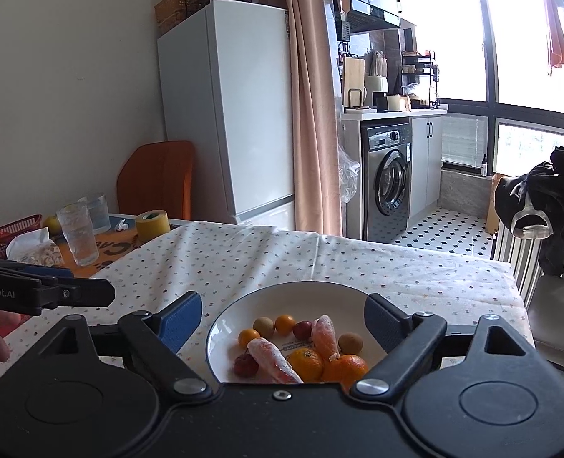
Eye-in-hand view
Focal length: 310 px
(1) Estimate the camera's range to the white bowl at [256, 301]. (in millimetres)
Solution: About 396 millimetres.
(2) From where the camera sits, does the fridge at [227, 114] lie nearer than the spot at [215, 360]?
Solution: No.
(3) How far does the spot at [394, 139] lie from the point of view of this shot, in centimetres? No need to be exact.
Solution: About 188 centimetres.
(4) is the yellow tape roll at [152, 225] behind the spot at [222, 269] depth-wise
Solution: Yes.
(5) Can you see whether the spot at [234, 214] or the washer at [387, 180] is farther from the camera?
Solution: The washer at [387, 180].
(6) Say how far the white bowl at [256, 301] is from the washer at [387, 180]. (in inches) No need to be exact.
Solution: About 68 inches.
